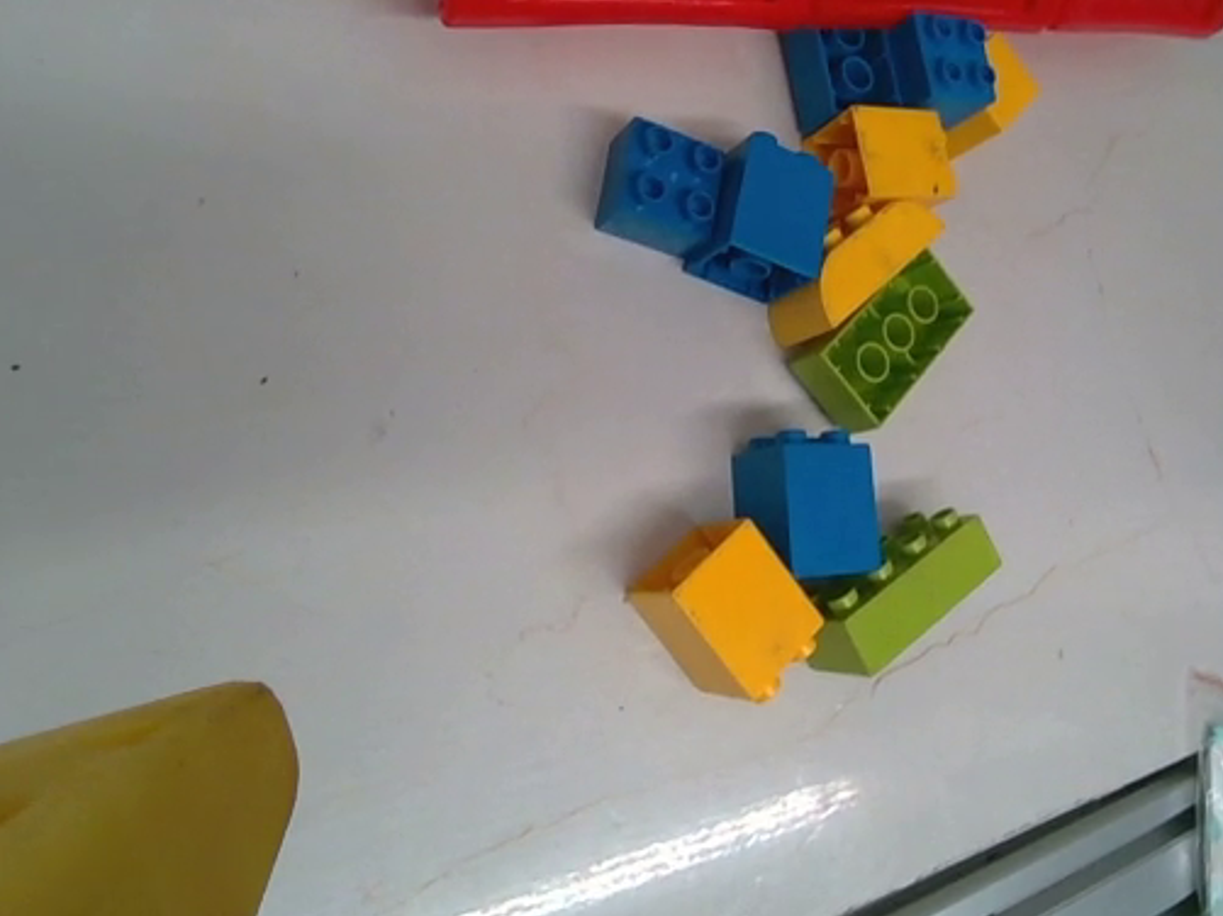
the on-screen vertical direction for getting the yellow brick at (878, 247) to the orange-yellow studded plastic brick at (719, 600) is down
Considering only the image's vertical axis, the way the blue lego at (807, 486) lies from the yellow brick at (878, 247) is down.
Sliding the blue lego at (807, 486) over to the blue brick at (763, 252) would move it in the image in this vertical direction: up.
